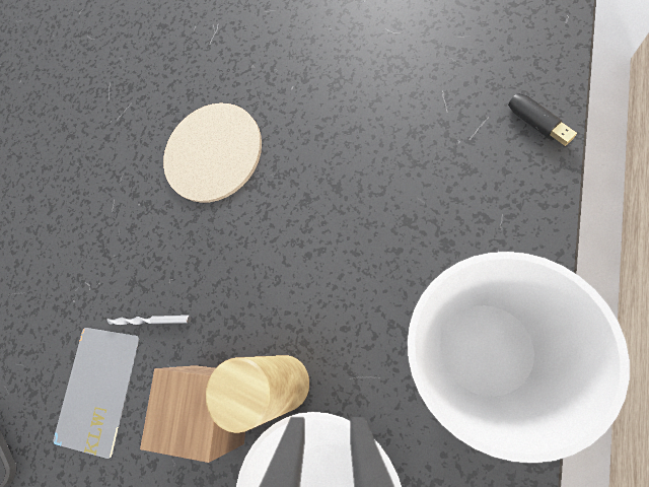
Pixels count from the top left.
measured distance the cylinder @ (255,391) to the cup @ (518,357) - 151 millimeters
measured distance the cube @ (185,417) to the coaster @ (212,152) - 198 millimeters
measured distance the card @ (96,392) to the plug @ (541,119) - 367 millimeters
